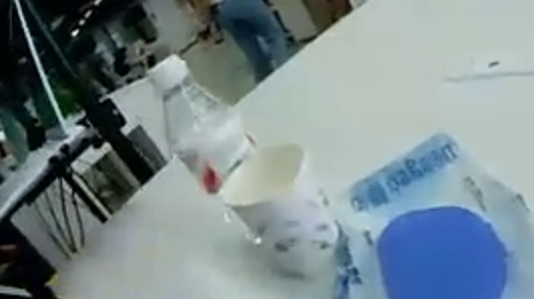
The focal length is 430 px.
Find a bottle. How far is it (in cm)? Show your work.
Location: (209, 141)
Edges: (169, 143), (220, 100)
Size in the image = √((220 − 169)² + (143 − 100)²) = 67 px
Physical size ≈ 5.4 cm
Depth = focal length × physical size ÷ size in the image = 430 × 5.4 ÷ 67 = 34.7 cm
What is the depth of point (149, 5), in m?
4.67
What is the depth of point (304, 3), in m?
3.99
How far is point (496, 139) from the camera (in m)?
0.33
